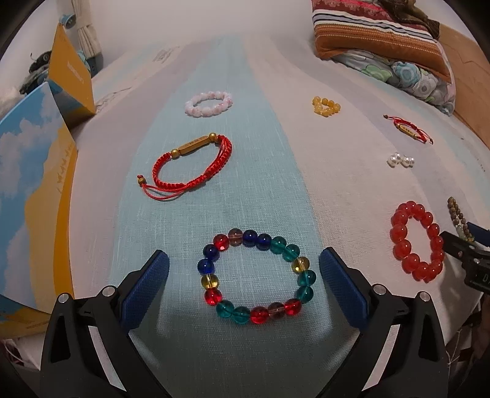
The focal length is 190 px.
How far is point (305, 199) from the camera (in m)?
0.128
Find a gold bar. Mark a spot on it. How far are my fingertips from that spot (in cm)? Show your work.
Where the fingertips would meet: at (243, 250), depth ≈ 13.1 cm
Gold bar: at (201, 141), depth ≈ 15.7 cm
Forward = object depth − fingertip depth = 15.7 − 13.1 = 2.6 cm
Right of the fingertips ≈ -3.6 cm
Down from the fingertips ≈ -8.7 cm
Total distance = √(forward² + right² + down²) = √(2.6² + (-3.6)² + (-8.7)²) = 9.8 cm
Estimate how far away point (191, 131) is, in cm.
17.9
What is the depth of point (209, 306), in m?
0.089
